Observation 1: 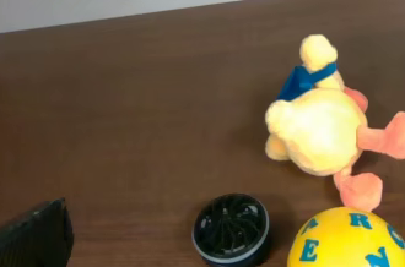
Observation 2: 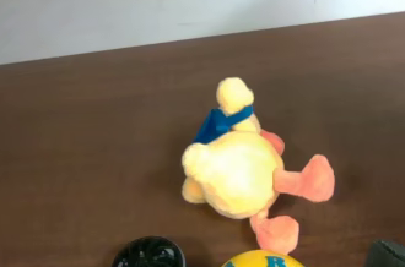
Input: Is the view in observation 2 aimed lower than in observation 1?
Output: no
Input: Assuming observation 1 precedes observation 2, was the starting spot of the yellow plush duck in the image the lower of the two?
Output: no
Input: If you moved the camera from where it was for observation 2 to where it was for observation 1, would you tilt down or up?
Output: down
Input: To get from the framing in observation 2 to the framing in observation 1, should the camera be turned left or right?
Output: left
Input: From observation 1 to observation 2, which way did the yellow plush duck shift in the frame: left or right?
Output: left
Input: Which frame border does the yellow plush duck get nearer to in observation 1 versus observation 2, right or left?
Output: right
